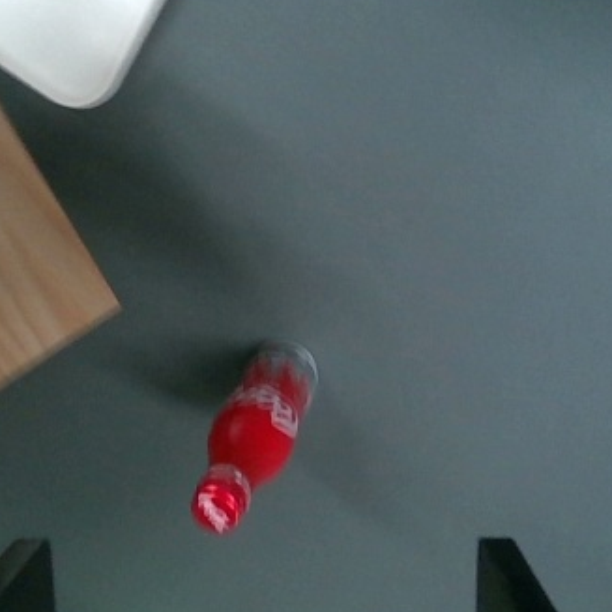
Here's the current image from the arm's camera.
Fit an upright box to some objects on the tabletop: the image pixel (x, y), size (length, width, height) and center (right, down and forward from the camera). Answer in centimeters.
- red soda bottle: [251, 438], [4.9, 3.8, 19.1], [-2.7, 7.1, 46.3] cm

